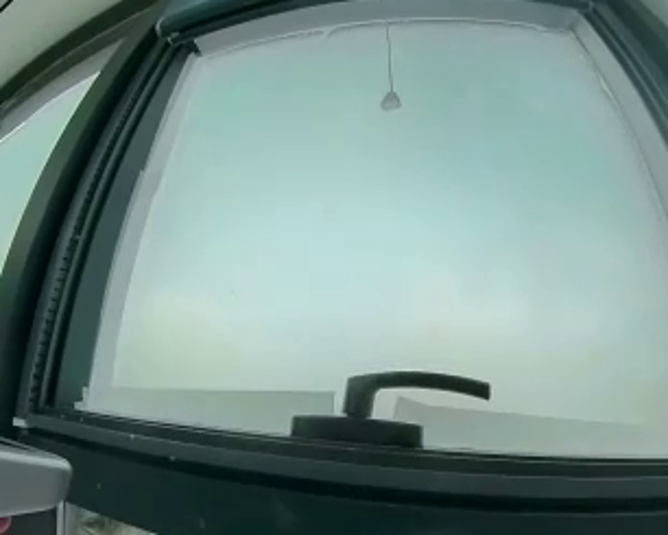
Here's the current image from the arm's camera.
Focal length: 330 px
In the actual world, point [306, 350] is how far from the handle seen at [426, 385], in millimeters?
130
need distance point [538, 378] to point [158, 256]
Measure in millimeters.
487
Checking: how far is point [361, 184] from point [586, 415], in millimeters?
358
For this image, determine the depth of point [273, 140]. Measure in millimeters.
502
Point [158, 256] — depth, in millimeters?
441
